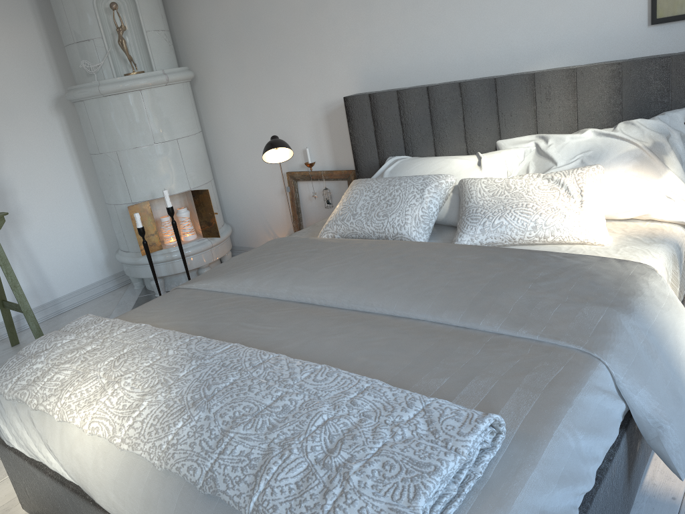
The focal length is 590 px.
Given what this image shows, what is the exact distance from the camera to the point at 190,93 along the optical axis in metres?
3.72

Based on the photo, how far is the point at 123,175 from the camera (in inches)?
139

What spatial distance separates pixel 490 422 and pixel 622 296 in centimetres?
70

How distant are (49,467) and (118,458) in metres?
0.40

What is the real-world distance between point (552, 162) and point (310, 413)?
164 centimetres

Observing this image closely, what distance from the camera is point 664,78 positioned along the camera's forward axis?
7.09 ft

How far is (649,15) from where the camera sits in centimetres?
226

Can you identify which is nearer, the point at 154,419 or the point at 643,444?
the point at 154,419

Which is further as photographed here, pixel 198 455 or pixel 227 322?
pixel 227 322

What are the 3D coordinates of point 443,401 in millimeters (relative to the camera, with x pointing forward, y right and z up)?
(1146, 196, -259)

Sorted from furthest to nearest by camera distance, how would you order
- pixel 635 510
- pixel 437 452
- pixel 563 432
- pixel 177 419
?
1. pixel 635 510
2. pixel 177 419
3. pixel 563 432
4. pixel 437 452

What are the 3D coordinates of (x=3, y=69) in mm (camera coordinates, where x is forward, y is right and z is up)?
(3516, -2013, 1177)

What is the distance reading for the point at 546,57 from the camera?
99.9 inches

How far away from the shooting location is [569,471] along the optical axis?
1.10 m

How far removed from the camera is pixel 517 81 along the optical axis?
8.16 feet

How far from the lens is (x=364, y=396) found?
3.92 feet

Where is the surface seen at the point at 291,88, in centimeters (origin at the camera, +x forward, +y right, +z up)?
(347, -30, 105)

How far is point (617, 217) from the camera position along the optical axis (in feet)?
6.93

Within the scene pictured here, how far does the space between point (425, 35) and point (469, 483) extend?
2.37 meters

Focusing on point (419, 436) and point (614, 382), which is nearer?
point (419, 436)

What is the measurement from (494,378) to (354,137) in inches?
81.3

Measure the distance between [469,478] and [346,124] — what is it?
8.53 feet

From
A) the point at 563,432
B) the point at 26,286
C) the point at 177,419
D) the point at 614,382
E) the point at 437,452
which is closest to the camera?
the point at 437,452
